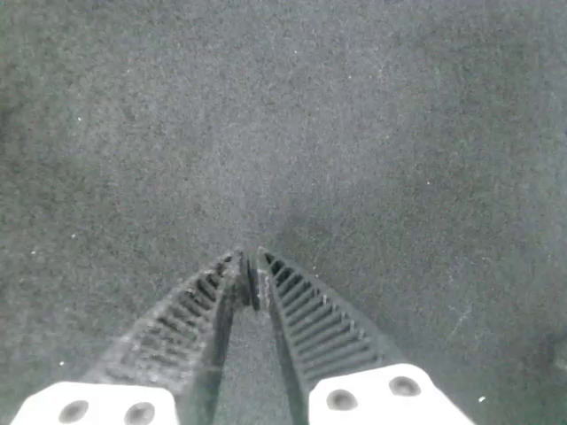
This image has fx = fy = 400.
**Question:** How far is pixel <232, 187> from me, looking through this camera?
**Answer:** around 6.8 inches

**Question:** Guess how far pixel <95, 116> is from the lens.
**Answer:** around 6.7 inches

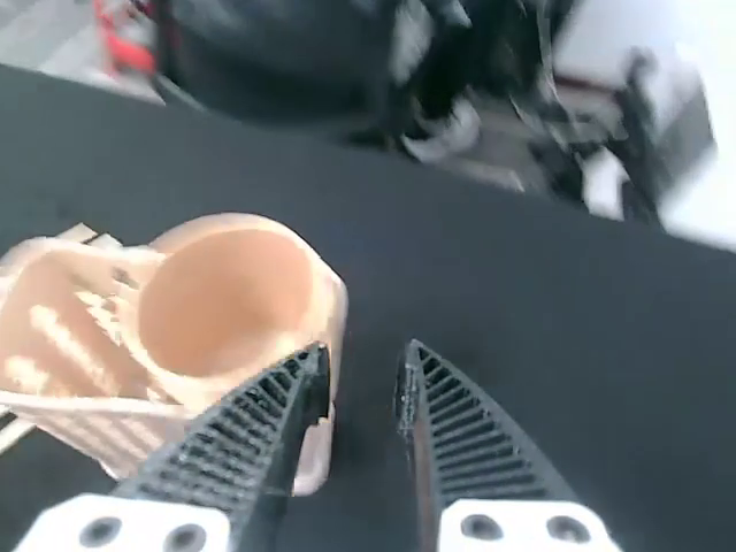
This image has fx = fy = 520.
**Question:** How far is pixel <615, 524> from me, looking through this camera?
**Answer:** around 13.1 inches

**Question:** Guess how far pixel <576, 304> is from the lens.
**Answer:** around 16.6 inches

